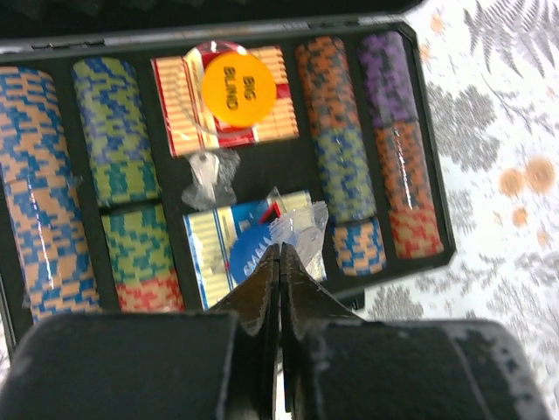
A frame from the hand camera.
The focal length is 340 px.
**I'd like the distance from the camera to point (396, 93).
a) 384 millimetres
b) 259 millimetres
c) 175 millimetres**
b)

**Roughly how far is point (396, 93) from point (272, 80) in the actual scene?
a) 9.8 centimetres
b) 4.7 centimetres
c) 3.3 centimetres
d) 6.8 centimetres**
a)

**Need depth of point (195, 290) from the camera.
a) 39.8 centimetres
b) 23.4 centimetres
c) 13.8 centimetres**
b)

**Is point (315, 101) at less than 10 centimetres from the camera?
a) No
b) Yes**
a)

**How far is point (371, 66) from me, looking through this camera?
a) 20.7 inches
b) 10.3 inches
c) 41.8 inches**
b)

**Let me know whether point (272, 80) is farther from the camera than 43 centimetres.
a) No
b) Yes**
a)

